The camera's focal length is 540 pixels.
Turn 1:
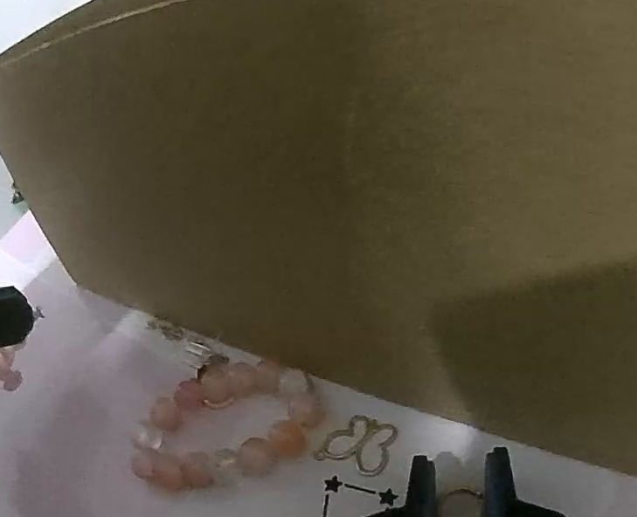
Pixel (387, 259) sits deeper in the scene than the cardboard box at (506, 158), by 3.0 cm.
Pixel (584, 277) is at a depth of 7.5 cm.
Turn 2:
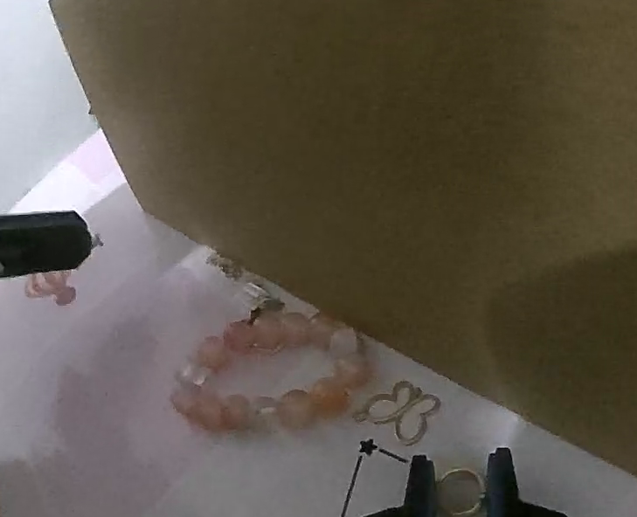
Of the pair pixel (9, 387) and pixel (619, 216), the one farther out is pixel (9, 387).
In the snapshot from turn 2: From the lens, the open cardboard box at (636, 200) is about 6.0 cm away.
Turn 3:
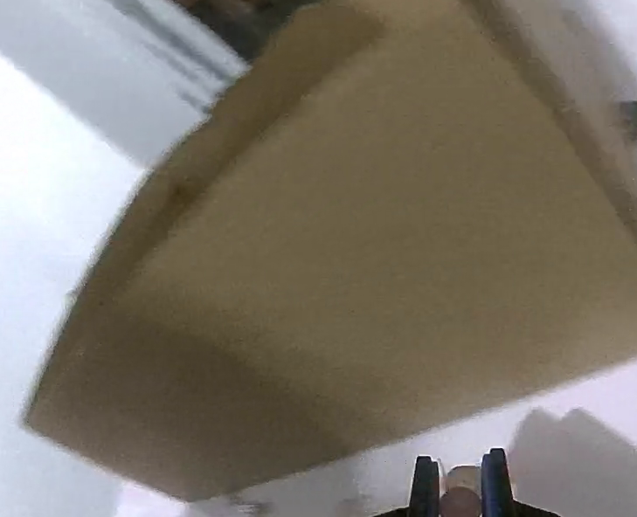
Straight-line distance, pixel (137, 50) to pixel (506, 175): 146.5 cm.
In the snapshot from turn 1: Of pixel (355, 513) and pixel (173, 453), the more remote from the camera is pixel (173, 453).
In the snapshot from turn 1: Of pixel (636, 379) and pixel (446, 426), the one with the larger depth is pixel (446, 426).
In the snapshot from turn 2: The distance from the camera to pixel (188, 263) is 21.1 cm.
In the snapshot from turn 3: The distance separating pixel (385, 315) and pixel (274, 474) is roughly 12.0 cm.
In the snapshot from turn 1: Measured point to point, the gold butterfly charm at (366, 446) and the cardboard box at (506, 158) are 9.1 cm apart.
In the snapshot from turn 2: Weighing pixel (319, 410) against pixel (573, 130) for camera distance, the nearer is pixel (573, 130).
